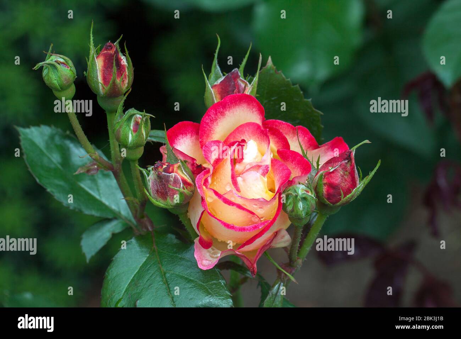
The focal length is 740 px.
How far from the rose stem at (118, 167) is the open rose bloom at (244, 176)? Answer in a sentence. Going straight from the open rose bloom at (244, 176) to the rose stem at (118, 167) covers 60 millimetres.
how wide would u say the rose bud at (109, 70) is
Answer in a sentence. Edge to edge, the rose bud at (109, 70) spans 18 millimetres.
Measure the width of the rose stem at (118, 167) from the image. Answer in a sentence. The rose stem at (118, 167) has a width of 4 millimetres.
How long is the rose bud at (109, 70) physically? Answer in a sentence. The longest measurement of the rose bud at (109, 70) is around 34 millimetres.
